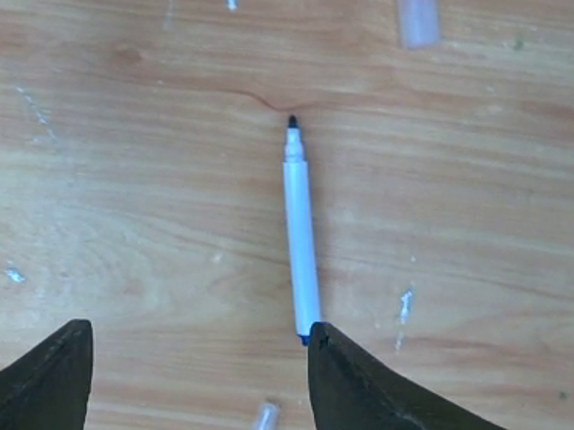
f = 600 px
[request] What's the camera's distance to pixel (350,288) in inches? Round it.
[reply] 9
[request] need distance pixel (160,286) to pixel (217,314)
Give it in inches. Round it.
[reply] 1
[request] How far off is pixel (457,13) from whoever took this picture in inches? Round it.
[reply] 9
[request] Can you tell how far pixel (548,150) is from the camera in inches? Round it.
[reply] 9
[request] Depth of pixel (441,147) from the viewer in inches? Round it.
[reply] 9
